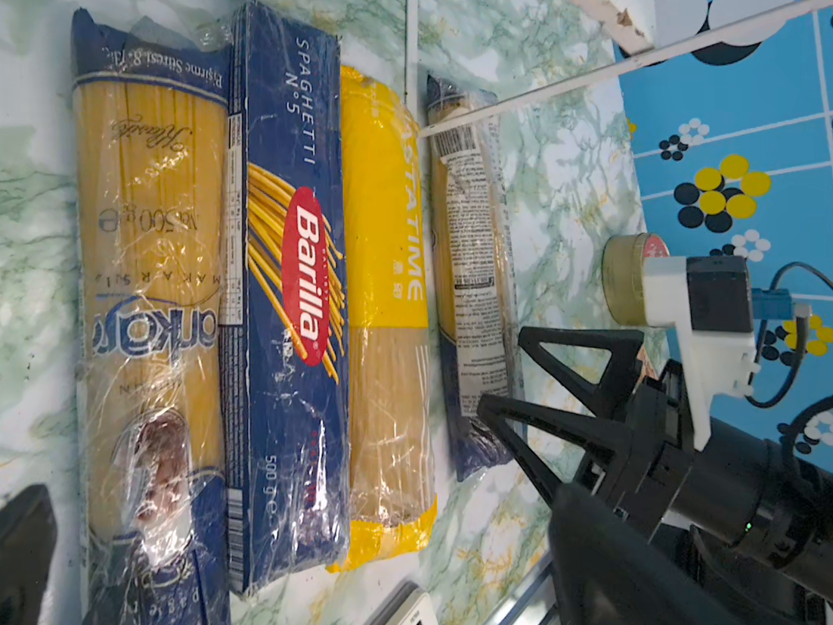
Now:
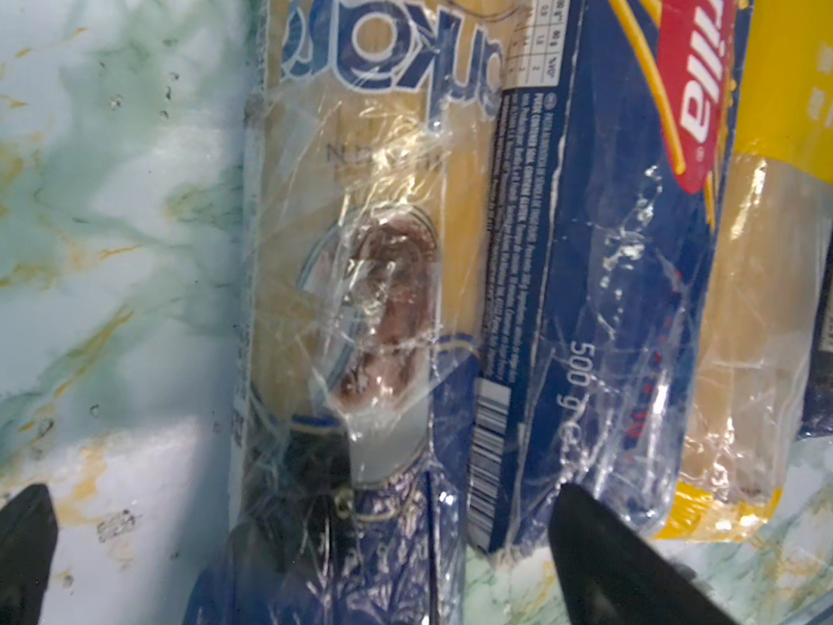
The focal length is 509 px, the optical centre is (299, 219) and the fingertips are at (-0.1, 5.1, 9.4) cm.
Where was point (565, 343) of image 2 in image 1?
[263, 458]
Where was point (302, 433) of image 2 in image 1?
[119, 545]
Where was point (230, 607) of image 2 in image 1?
out of view
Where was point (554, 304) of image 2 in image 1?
[254, 438]
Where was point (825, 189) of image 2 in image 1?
[416, 332]
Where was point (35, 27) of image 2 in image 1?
out of view
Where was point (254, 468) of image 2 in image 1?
[94, 575]
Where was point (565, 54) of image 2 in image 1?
[243, 308]
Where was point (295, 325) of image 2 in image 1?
[111, 485]
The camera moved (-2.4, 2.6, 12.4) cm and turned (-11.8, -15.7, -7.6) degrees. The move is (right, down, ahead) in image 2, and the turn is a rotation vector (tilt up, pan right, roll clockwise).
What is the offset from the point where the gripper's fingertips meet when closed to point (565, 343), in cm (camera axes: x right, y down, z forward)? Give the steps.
In image 1: (263, 458)
Lens distortion: small
With the camera's turn undone = (263, 458) rotated by (11.8, 15.7, 7.6) degrees = (379, 344)
Disparity in x = 379 − 565 = -186 px
Pixels from centre = 379 − 299 = 80 px
Depth = (focal length × move right − pixels from centre × move ahead) / disparity = (509 × (-2.4) − 80 × 12.4) / (-186) = (-1221.6 − 992) / (-186) = -2213.6 / (-186) = 11.9 cm
Right of the camera ≈ 6.2 cm
Down from the camera ≈ 2.7 cm
Offset = (right, down, depth) − fingertips = (6.2, 2.7, 11.9) − (-0.1, 5.1, 9.4) = (6.3, -2.4, 2.5) cm
Would closing now pinch that exact spot? no
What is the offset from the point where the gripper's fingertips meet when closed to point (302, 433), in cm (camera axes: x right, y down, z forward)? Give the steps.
In image 1: (119, 545)
Lens distortion: small
With the camera's turn undone = (119, 545) rotated by (11.8, 15.7, 7.6) degrees = (246, 385)
Disparity in x = 246 − 302 = -56 px
Pixels from centre = 246 − 299 = -53 px
Depth = (focal length × move right − pixels from centre × move ahead) / disparity = (509 × (-2.4) − (-53) × 12.4) / (-56) = (-1221.6 − (-657.2)) / (-56) = -564.4 / (-56) = 10.1 cm
Right of the camera ≈ 0.1 cm
Down from the camera ≈ 4.0 cm
Offset = (right, down, depth) − fingertips = (0.1, 4.0, 10.1) − (-0.1, 5.1, 9.4) = (0.2, -1.1, 0.7) cm
Would closing now pinch that exact spot? maybe
